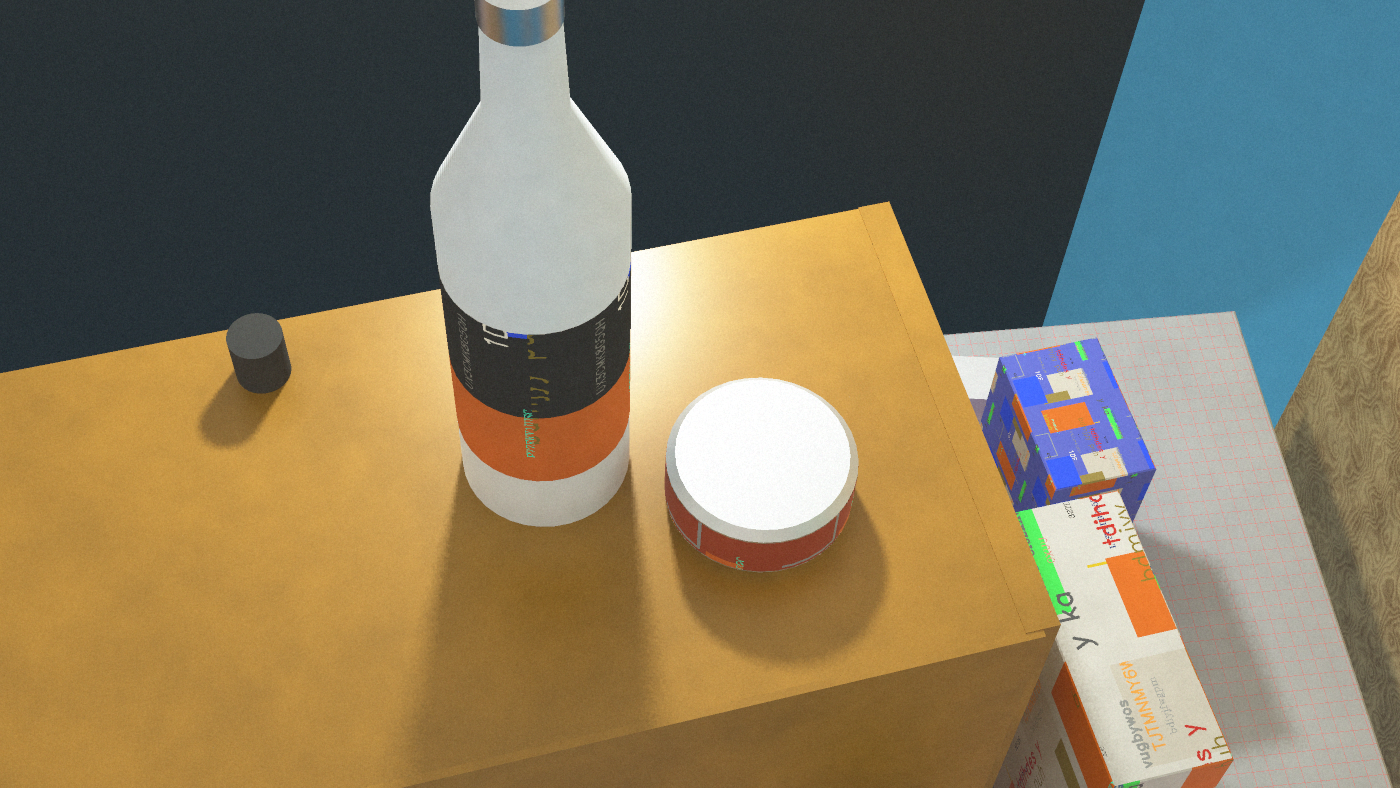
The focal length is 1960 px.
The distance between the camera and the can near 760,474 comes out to 85.3 cm.
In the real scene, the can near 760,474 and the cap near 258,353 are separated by 23.5 cm, point to point.
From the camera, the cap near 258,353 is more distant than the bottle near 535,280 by 16.5 cm.
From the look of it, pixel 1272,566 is 125.1 cm from the camera.
